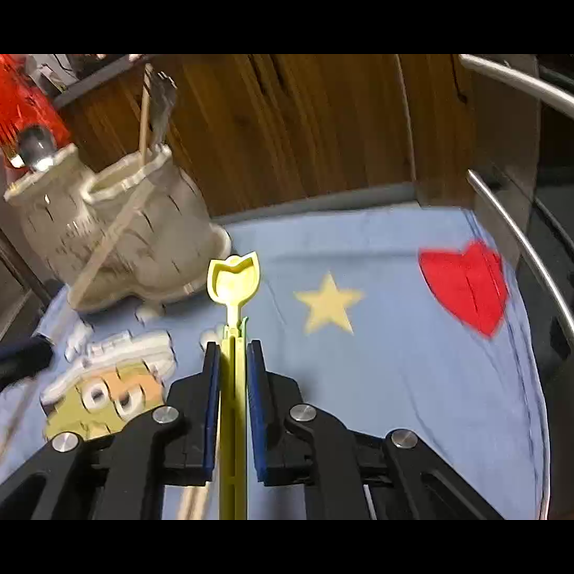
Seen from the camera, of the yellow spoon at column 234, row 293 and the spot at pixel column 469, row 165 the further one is the spot at pixel column 469, row 165.
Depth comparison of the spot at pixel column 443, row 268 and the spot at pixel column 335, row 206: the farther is the spot at pixel column 335, row 206.
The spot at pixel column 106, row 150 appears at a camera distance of 985 millimeters.
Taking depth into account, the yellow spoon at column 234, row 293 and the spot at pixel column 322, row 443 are 83 millimeters apart.
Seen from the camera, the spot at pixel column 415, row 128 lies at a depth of 857 millimeters.
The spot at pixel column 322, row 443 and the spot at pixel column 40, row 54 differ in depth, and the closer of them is the spot at pixel column 322, row 443.
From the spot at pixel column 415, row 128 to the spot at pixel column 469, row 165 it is 382 millimeters.
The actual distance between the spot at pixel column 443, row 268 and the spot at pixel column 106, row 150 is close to 1196 millimeters.
